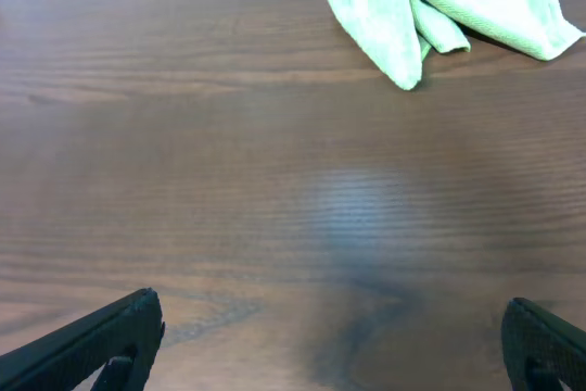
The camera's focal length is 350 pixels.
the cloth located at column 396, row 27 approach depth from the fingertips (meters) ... 0.22
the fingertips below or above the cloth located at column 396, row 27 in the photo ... below
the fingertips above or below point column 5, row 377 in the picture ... above
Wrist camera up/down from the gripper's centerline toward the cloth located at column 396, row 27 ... up
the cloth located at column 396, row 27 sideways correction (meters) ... 0.05 right
